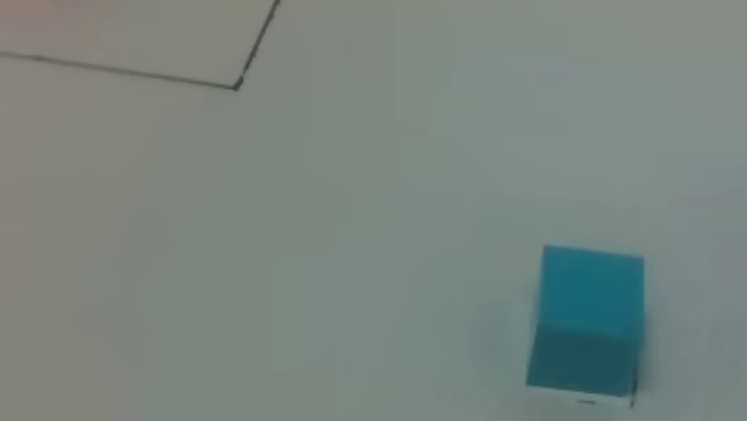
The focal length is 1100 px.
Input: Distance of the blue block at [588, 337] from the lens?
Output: about 15.7 in
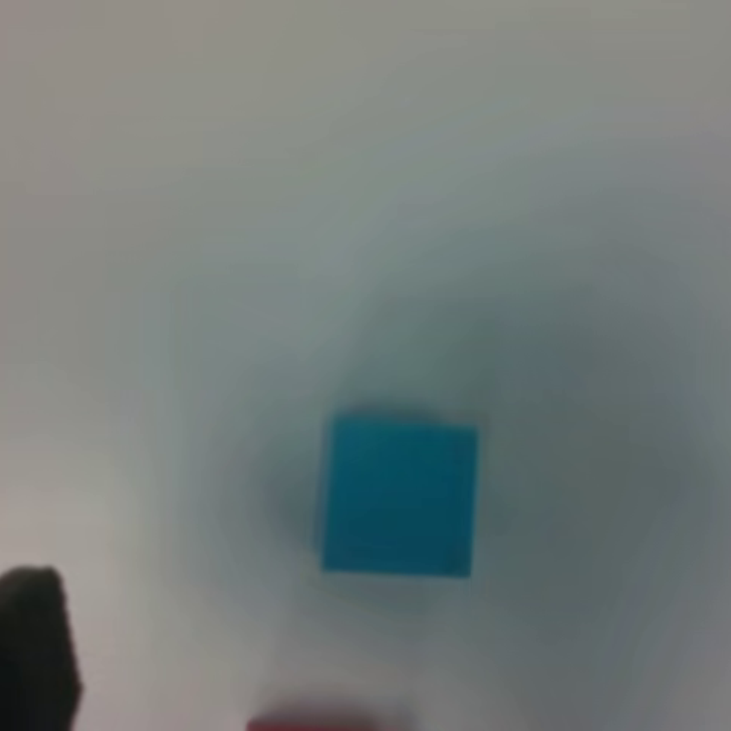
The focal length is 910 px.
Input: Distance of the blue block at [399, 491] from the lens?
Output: about 9.3 in
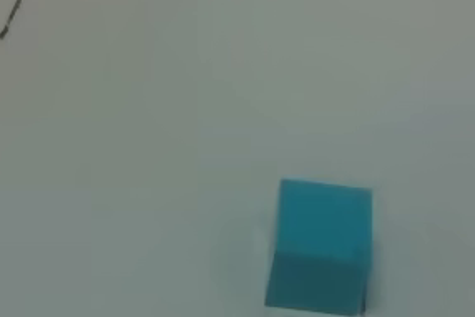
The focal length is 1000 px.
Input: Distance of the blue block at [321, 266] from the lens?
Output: about 15.8 in
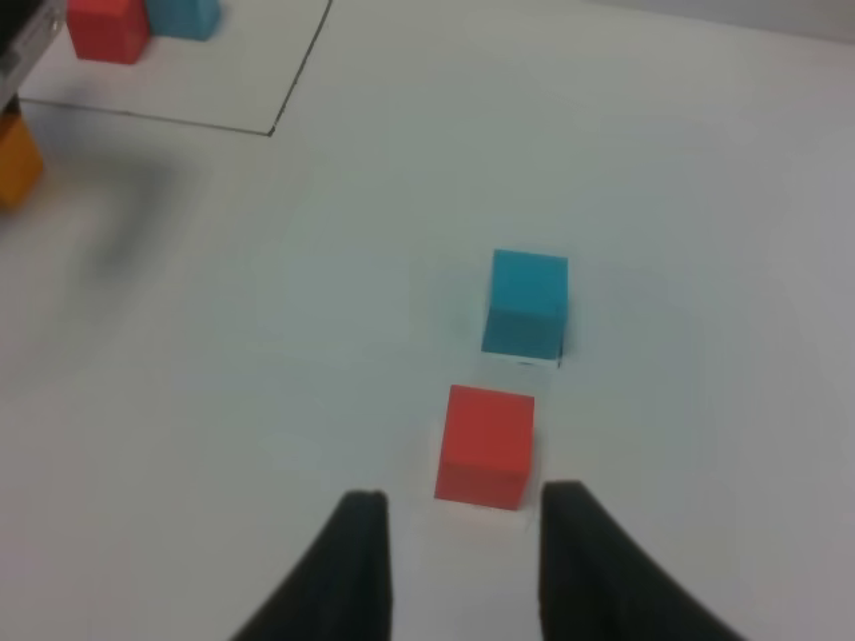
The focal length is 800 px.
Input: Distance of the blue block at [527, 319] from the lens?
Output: about 15.8 in
